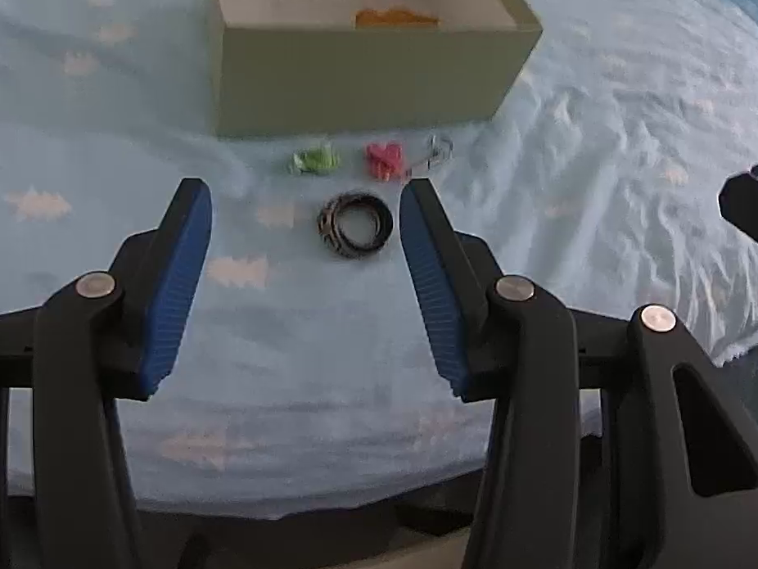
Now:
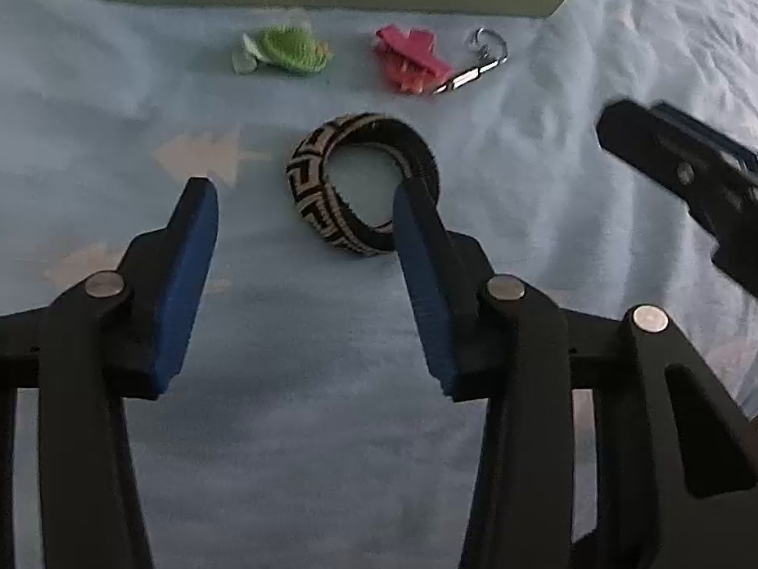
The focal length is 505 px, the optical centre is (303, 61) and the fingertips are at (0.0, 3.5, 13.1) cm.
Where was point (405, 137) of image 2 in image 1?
[377, 203]
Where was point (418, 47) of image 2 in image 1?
[390, 153]
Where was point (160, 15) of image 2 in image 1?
[247, 144]
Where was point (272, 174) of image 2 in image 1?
[310, 224]
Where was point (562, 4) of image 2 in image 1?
[498, 110]
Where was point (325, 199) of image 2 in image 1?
[335, 234]
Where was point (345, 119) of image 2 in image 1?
[345, 195]
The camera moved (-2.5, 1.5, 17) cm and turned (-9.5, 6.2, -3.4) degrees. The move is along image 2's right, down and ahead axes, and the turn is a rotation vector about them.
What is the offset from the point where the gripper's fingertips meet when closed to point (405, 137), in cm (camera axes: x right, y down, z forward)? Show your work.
Same point in image 1: (377, 203)
Lens distortion: small
Without the rotation = (377, 203) rotated by (9.5, -6.2, 3.4) degrees = (315, 117)
Shift in x = 315 - 405 = -90 px
Pixels from centre = 315 - 303 = 12 px
Depth = (focal length * move right - pixels from centre * move ahead) / shift = (505 * (-2.5) - 12 * 17) / (-90) = (-1262.5 - 204) / (-90) = -1466.5 / (-90) = 16.3 cm
Right of the camera = (x - centre x) * depth / focal length = (405 - 303) * 16.3 / 505 = 3.3 cm
Down from the camera = (y - centre y) * depth / focal length = (137 - 61) * 16.3 / 505 = 2.5 cm
From the fingertips = (right, down, depth) - fingertips = (3.3, 2.5, 16.3) - (0.0, 3.5, 13.1) = (3.3, -1.0, 3.2) cm
Would the fingertips close on that exact spot? no
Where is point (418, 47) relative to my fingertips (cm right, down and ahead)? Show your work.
Same point in image 1: (390, 153)
Lens distortion: small
Without the rotation = (390, 153) rotated by (9.5, -6.2, 3.4) degrees = (331, 71)
Shift in x = 331 - 418 = -87 px
Pixels from centre = 331 - 303 = 28 px
Depth = (focal length * move right - pixels from centre * move ahead) / shift = (505 * (-2.5) - 28 * 17) / (-87) = (-1262.5 - 476) / (-87) = -1738.5 / (-87) = 20.0 cm
Right of the camera ≈ 4.7 cm
Down from the camera ≈ -0.6 cm
From the fingertips = (right, down, depth) - fingertips = (4.7, -0.6, 20.0) - (0.0, 3.5, 13.1) = (4.7, -4.1, 6.9) cm
Would the fingertips close on that exact spot? no
